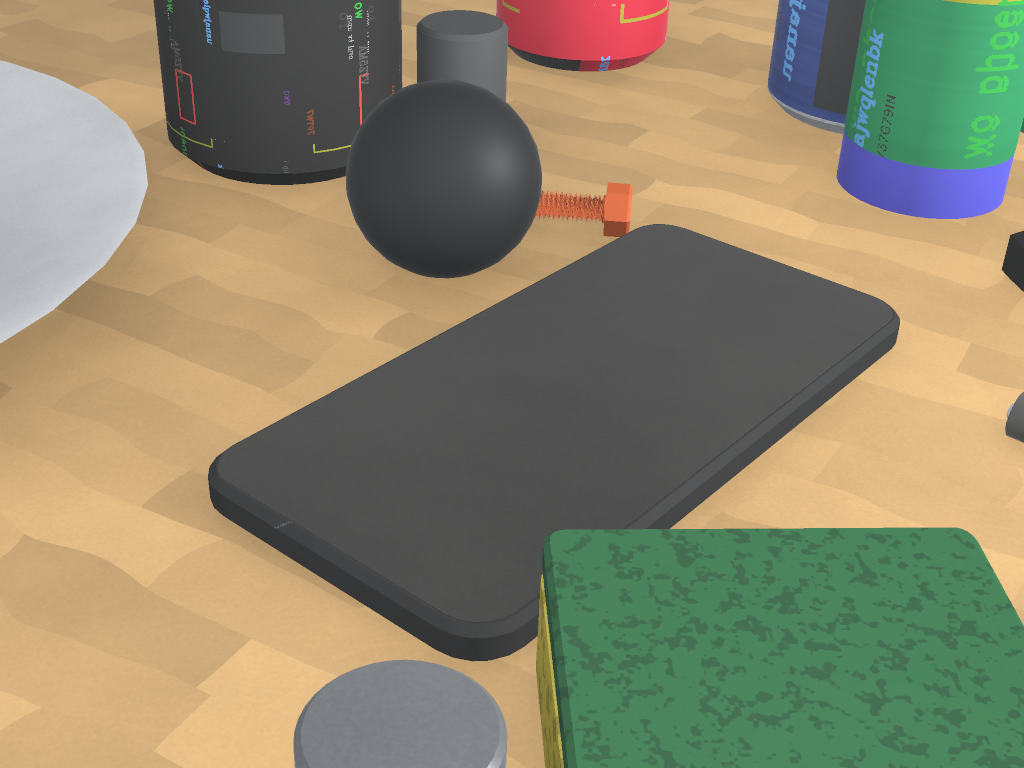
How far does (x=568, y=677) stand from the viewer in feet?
0.604

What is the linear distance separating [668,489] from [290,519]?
7.0 centimetres

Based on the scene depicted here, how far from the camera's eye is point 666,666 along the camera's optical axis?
7.34 inches

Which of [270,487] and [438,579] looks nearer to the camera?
[438,579]

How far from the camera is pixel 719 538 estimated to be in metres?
0.211

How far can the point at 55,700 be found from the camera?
0.216 m

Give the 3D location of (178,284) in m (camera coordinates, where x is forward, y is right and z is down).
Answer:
(0.336, -0.082, -0.024)

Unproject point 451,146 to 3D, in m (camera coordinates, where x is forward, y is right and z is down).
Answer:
(0.312, -0.014, -0.054)

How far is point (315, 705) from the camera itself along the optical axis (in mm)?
187

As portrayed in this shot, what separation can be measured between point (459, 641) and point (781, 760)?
6.6cm

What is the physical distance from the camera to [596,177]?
400 millimetres

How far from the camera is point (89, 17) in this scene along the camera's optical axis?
0.513 m

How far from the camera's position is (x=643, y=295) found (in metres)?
0.321

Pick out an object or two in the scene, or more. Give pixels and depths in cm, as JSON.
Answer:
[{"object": "phone", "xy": [548, 429], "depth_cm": 27.2}]

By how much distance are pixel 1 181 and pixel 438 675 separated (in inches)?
9.01

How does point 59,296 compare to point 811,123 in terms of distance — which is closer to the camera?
point 59,296

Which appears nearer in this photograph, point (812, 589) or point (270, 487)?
point (812, 589)
